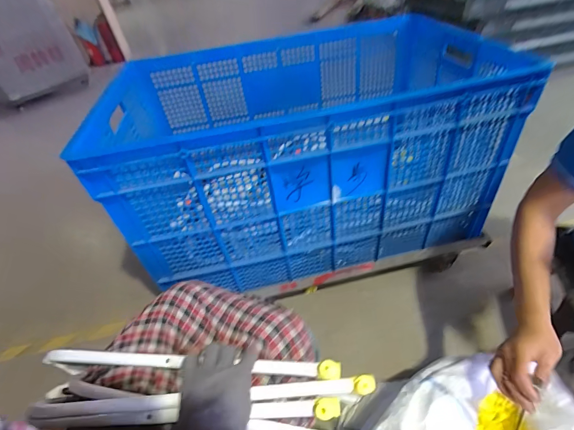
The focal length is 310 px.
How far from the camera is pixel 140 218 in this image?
0.718 m

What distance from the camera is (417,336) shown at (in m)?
0.877

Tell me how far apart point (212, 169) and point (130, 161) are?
0.151m

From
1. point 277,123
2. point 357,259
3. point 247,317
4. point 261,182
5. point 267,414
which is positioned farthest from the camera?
point 357,259

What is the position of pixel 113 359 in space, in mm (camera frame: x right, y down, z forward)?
(-242, 203, 436)

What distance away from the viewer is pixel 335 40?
46.88 inches

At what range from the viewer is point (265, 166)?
67.7cm

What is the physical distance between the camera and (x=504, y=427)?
1.908ft

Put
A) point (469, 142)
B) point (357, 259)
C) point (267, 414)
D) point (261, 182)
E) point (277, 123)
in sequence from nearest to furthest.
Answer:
point (267, 414)
point (277, 123)
point (261, 182)
point (469, 142)
point (357, 259)

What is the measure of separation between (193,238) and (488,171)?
32.08 inches

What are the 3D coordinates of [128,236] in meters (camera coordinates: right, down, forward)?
(-0.360, 0.051, 0.731)

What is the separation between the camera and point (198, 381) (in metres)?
0.356

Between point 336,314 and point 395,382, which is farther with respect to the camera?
point 336,314

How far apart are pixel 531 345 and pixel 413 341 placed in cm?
45.7

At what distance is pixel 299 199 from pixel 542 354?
21.52 inches

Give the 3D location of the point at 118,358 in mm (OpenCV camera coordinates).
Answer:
(-234, 201, 436)

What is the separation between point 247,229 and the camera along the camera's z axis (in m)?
0.785

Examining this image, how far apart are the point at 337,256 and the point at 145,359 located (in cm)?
61.7

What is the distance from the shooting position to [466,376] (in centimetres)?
52.8

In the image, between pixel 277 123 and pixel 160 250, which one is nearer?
pixel 277 123

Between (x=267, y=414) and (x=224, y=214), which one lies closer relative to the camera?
(x=267, y=414)

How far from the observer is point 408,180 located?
0.787 metres

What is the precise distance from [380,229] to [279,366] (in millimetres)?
591
